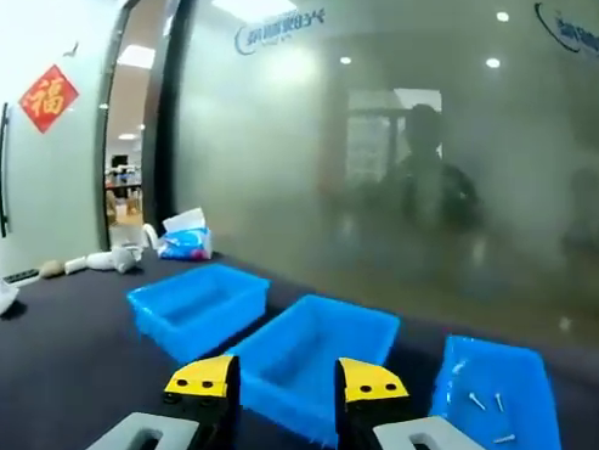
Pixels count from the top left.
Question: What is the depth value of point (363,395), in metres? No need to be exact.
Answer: Estimated at 0.07m.

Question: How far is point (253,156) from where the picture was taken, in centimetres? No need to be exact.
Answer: It's roughly 52cm from the lens.

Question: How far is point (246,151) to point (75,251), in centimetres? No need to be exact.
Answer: Around 143cm.

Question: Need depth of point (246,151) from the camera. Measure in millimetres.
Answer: Around 534mm.

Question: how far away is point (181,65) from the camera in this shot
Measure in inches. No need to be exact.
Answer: Roughly 25in from the viewpoint.

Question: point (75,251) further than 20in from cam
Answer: yes

